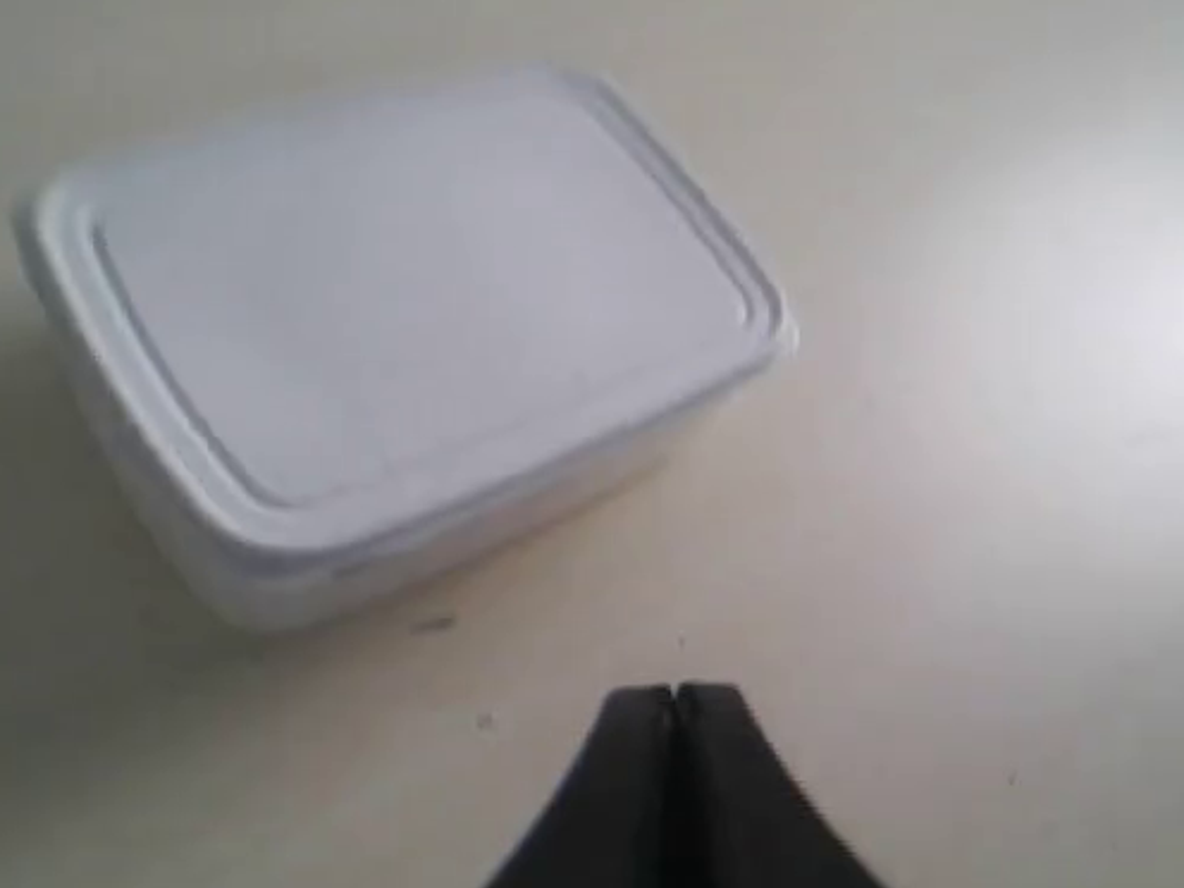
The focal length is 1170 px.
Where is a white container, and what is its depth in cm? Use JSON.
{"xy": [395, 323], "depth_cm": 30.7}
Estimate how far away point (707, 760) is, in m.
0.098
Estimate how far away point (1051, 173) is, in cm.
53.7
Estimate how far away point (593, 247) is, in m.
0.345
